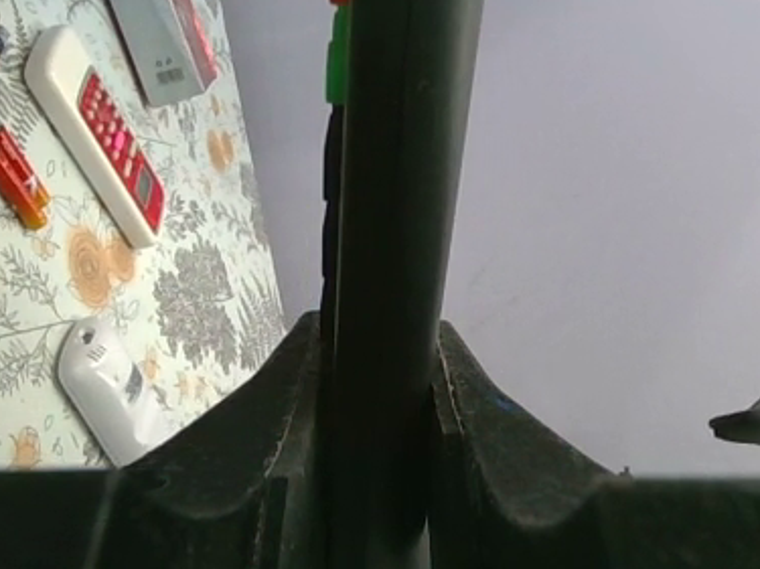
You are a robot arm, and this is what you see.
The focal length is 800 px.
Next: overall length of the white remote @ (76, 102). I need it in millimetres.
close to 132 mm

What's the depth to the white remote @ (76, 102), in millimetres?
About 418 mm.

